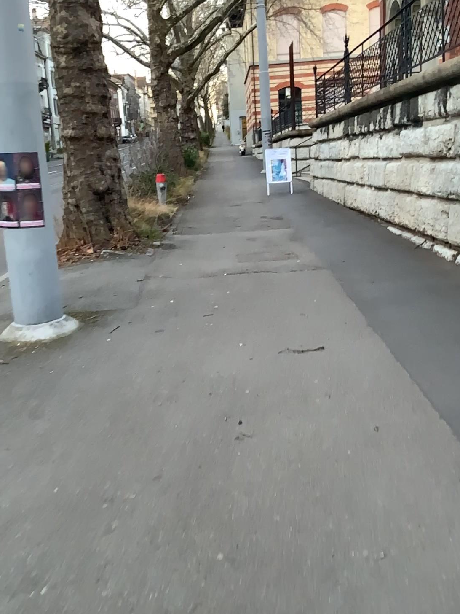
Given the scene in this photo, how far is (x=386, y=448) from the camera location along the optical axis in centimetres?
326

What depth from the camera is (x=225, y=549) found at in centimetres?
256

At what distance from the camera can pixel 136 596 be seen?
91.7 inches

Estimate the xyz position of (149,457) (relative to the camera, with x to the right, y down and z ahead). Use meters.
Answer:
(-0.40, 0.74, 3.32)

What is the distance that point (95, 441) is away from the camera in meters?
3.54

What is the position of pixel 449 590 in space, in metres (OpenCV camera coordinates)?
(0.71, 0.92, 2.26)

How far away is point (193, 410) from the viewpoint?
12.6 feet

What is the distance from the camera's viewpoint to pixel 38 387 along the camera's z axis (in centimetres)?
438

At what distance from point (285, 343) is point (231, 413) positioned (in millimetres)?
1210

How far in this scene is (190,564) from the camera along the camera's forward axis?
2.48 metres

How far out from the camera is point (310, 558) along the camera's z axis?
2466 mm

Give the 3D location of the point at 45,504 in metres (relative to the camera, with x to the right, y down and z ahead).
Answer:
(-0.81, 0.87, 2.97)

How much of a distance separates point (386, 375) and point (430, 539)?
5.62ft

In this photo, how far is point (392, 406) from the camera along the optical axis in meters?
3.72
